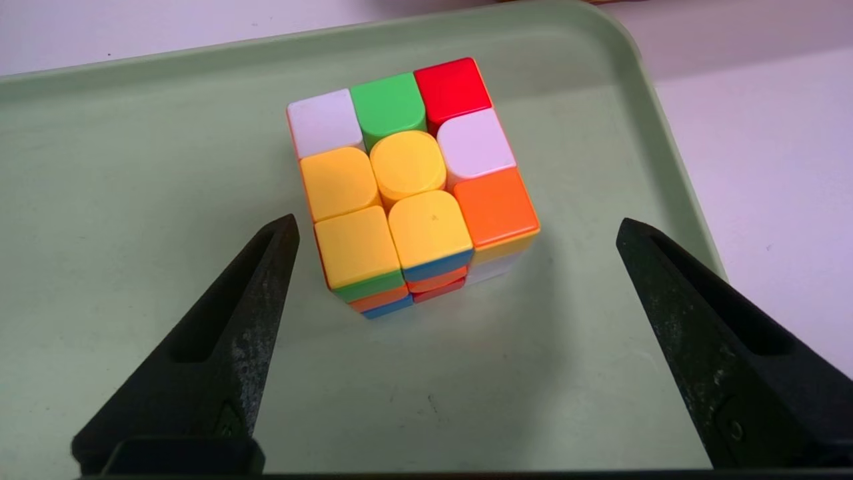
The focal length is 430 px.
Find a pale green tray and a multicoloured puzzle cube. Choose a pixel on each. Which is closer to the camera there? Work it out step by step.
Pale green tray: at (132, 199), depth: about 17.1 cm
Multicoloured puzzle cube: at (410, 187), depth: about 11.1 cm
Comparison: 11.1 < 17.1
Closer: multicoloured puzzle cube
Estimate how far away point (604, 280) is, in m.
0.16
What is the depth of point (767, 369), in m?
0.07
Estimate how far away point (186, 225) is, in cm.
16.8
